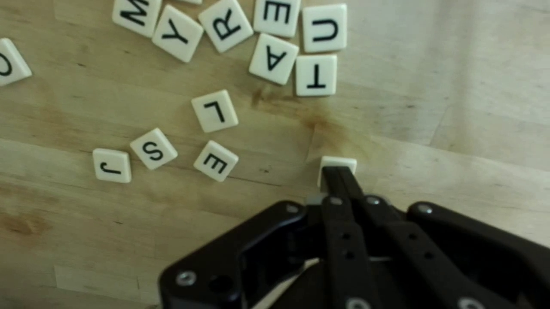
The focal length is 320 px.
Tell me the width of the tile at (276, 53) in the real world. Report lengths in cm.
1.9cm.
